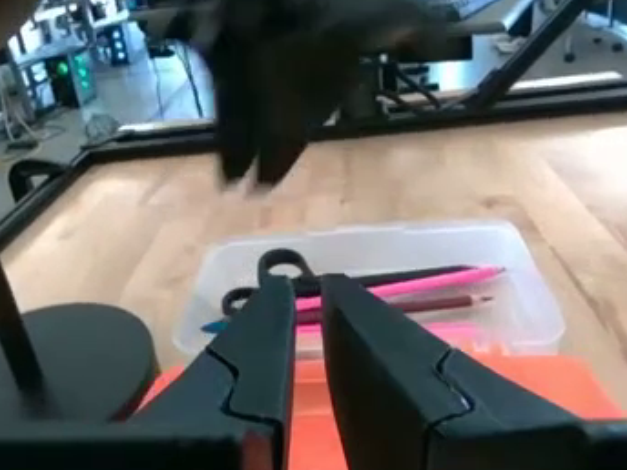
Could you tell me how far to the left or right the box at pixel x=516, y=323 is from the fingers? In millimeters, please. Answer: right by 148
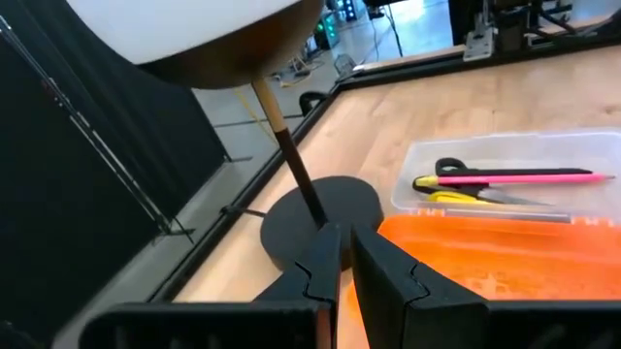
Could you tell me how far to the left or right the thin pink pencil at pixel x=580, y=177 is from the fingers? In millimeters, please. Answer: right by 256
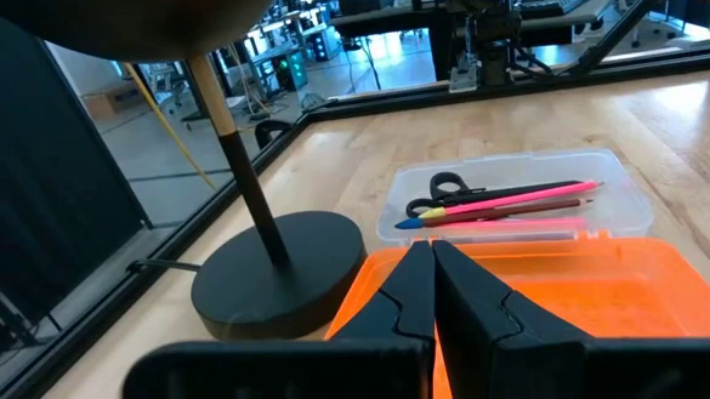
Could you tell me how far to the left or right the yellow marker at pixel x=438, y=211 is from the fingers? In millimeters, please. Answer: right by 32
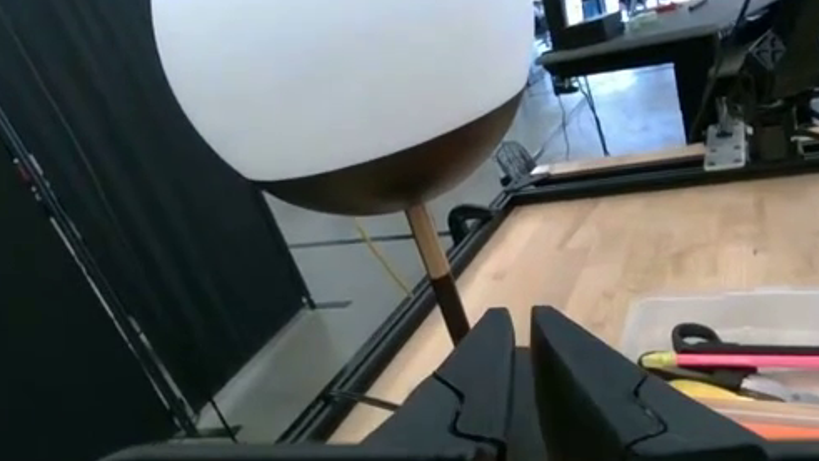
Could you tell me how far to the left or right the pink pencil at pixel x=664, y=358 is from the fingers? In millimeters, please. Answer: right by 140
